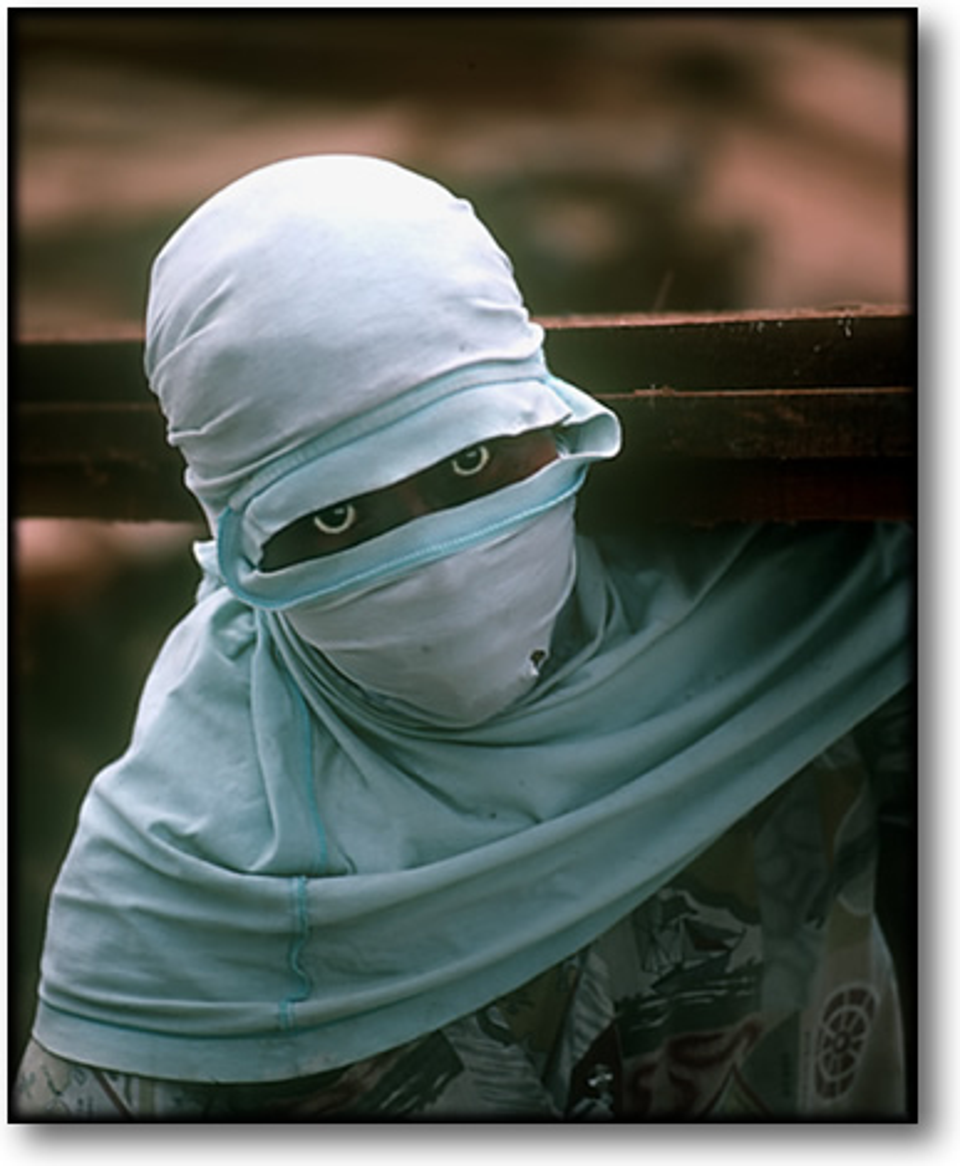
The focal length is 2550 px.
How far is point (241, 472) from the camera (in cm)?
131.2
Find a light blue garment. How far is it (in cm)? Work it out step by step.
Pixel: (363, 800)
Opposite edges: (311, 1068), (504, 256)
Apparent size = √((504 - 311)² + (1068 - 256)²) = 835 px
Actual size ≈ 46.8 cm
Distance from the camera = focal length × actual size / apparent size = 2550 × 46.8 / 835 = 142.9 cm
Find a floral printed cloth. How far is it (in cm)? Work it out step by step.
Pixel: (641, 998)
Opposite edges: (23, 1117), (879, 931)
Apparent size = √((879 - 23)² + (1117 - 931)²) = 876 px
Actual size ≈ 50.2 cm
Distance from the camera = focal length × actual size / apparent size = 2550 × 50.2 / 876 = 146.1 cm
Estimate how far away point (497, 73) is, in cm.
149.5
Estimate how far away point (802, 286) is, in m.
1.511
